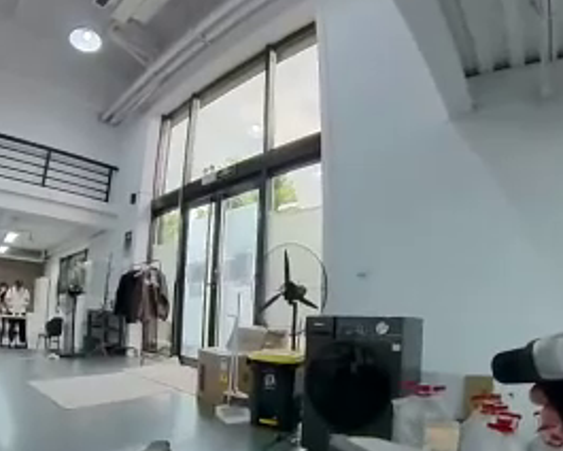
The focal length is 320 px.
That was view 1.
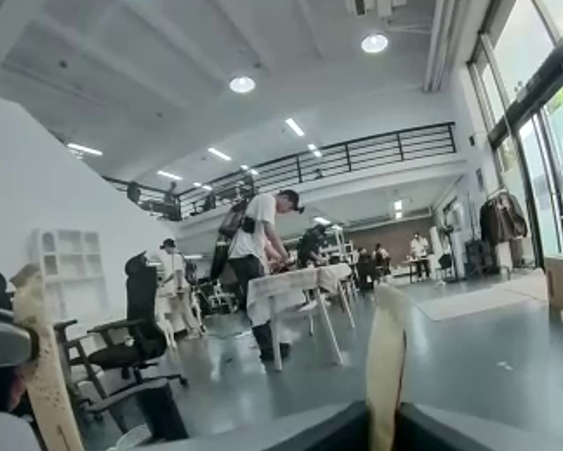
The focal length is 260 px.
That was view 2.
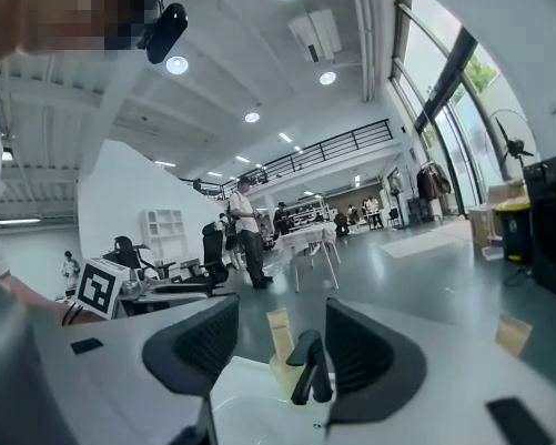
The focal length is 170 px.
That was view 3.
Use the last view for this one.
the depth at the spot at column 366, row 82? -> 3.97 m
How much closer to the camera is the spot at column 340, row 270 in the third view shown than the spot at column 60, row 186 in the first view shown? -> 2.68 m
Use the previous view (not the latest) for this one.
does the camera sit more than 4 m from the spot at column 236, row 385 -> no
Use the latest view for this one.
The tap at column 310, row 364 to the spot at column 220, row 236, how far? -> 2.09 m
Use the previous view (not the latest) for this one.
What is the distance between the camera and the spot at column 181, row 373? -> 2.50 m
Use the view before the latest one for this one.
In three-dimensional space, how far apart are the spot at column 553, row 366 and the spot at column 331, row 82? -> 7.04 m
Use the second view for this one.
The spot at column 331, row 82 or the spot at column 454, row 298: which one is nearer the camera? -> the spot at column 454, row 298
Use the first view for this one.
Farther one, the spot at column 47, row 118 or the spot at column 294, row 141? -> the spot at column 47, row 118
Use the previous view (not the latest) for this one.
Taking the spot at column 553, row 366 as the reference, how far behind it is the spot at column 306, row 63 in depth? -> 5.66 m
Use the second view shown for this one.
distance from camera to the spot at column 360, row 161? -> 6.03 m
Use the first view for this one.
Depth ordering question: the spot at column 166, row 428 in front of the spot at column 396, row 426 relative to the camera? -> no
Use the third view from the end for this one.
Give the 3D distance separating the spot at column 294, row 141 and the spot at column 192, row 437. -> 3.06 m
